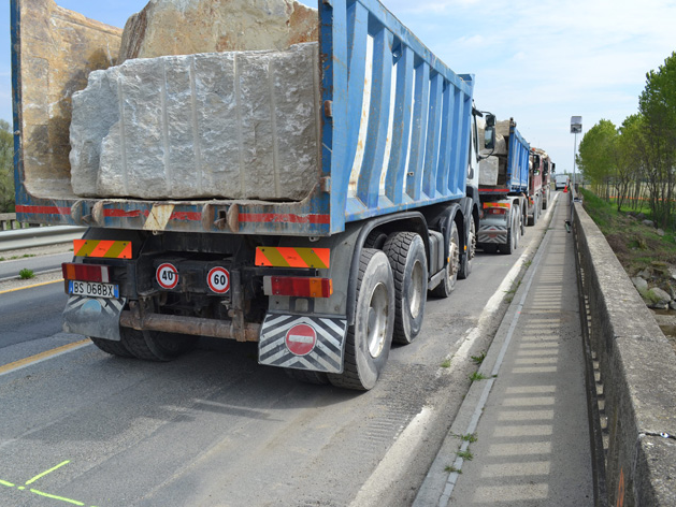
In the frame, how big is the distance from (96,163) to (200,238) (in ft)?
3.33

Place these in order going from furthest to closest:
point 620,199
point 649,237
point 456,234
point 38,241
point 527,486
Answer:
1. point 620,199
2. point 649,237
3. point 38,241
4. point 456,234
5. point 527,486

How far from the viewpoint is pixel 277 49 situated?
167 inches

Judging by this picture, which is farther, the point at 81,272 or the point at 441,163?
the point at 441,163

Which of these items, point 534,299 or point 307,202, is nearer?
point 307,202

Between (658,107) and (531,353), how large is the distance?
2857 cm

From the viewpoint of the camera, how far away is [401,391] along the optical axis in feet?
15.2

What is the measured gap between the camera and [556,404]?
4276 millimetres

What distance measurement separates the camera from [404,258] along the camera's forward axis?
541 cm

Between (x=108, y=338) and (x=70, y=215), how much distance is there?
1.11 meters

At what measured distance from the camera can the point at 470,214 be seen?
934cm

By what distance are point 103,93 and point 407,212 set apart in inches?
123

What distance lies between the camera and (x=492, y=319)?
23.1 feet

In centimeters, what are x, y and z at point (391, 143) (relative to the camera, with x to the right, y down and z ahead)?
(49, -100, 502)

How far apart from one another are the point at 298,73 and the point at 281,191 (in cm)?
82

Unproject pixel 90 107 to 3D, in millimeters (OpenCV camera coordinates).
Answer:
(-1942, -1144, 4321)

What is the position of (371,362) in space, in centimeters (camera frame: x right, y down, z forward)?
(28, 91, 458)

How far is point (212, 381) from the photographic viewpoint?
15.7ft

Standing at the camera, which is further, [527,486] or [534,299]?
[534,299]

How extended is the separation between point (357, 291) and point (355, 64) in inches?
64.6

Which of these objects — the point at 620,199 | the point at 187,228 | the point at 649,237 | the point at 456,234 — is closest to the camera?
the point at 187,228

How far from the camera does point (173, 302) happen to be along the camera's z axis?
16.1 feet

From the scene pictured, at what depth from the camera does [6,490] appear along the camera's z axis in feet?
10.2
